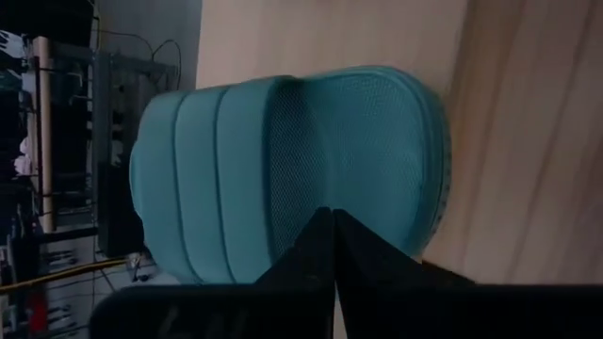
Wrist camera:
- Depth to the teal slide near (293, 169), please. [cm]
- 12.2cm
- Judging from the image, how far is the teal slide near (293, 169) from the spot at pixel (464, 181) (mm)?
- 183mm
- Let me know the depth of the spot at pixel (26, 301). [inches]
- 97.4in
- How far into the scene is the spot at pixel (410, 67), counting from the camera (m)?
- 0.124m
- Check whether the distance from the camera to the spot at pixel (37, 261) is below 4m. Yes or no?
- yes
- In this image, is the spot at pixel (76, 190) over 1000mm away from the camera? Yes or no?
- yes
